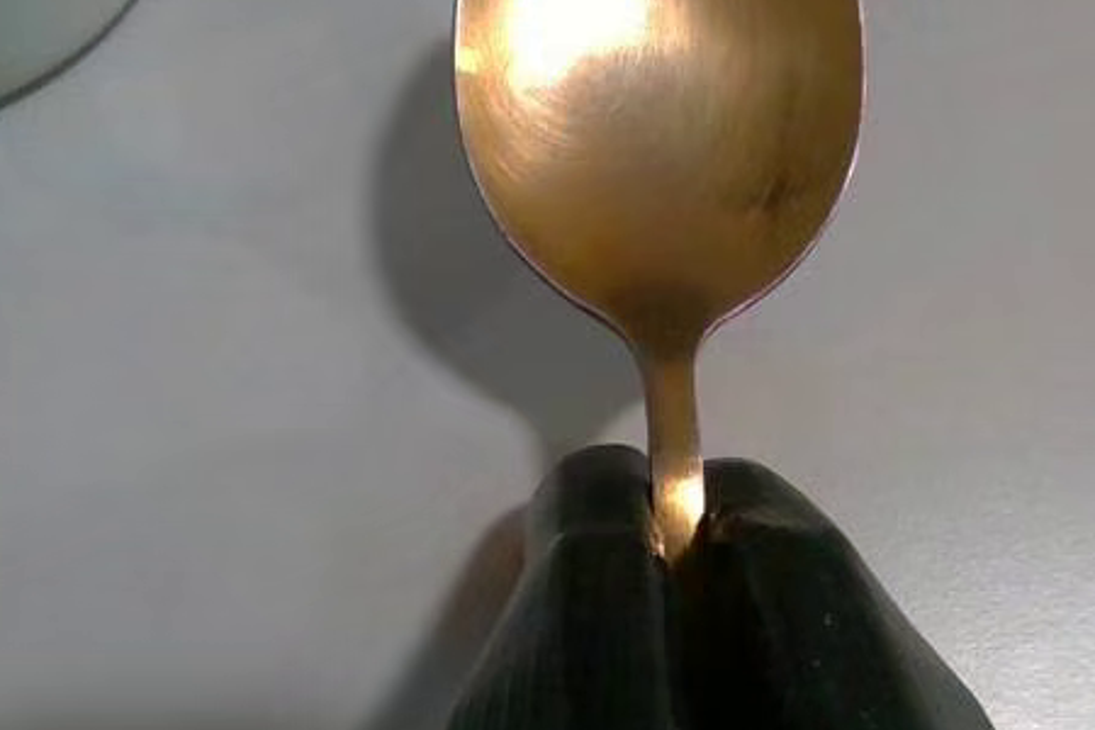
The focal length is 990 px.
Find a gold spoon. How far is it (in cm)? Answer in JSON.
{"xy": [655, 96], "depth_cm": 10.4}
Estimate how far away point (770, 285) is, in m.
0.104
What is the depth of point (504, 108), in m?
0.105
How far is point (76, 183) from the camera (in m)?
0.136
